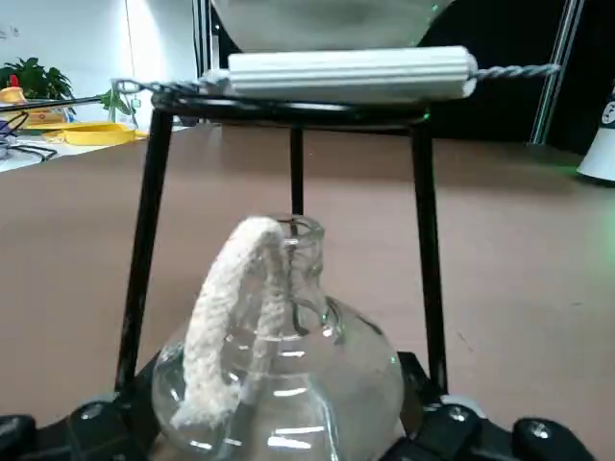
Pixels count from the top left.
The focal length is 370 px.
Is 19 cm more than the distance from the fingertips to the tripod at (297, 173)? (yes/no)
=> Yes
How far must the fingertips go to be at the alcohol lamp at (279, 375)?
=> 3.5 cm
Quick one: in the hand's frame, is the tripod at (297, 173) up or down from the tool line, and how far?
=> Up 7.8 cm
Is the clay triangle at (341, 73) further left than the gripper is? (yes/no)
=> No
